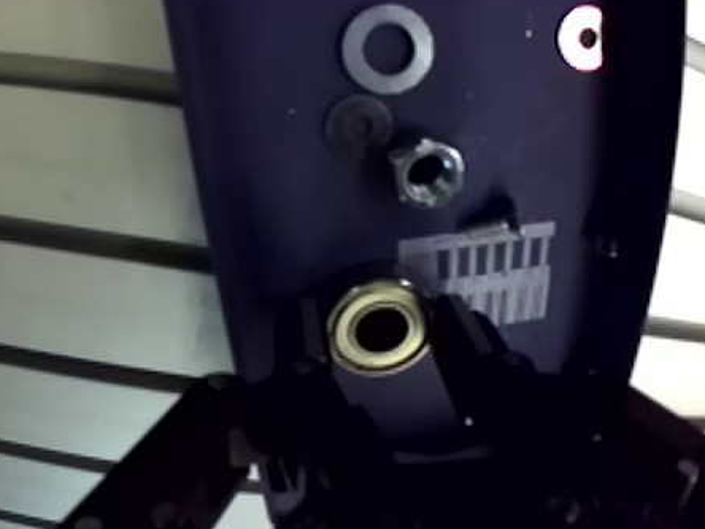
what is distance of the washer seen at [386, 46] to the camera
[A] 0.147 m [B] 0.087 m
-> A
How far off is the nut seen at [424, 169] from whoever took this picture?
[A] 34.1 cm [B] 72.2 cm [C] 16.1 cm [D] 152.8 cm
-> C
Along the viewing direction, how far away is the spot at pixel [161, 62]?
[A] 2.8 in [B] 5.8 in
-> B
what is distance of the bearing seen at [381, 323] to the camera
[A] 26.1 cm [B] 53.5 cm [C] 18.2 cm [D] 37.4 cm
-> C
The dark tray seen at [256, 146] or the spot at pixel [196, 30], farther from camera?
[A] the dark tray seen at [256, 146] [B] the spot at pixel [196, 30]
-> A
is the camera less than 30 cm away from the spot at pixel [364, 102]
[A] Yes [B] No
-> A
